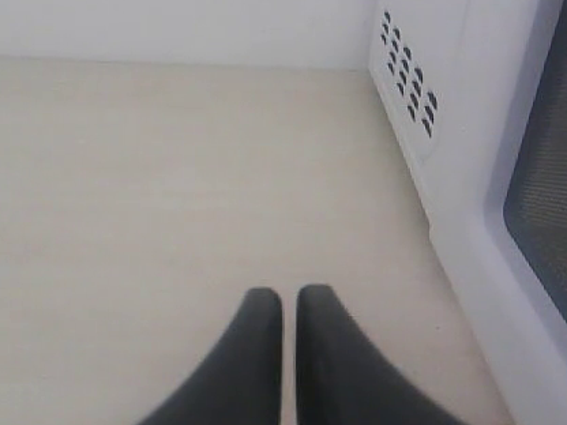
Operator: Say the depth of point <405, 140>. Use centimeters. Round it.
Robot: 46
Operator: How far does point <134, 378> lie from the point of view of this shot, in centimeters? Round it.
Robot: 32
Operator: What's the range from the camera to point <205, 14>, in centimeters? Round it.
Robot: 59
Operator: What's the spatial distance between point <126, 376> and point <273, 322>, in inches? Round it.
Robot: 9
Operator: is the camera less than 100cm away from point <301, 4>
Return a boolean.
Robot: True
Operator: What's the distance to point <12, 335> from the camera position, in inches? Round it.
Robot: 13
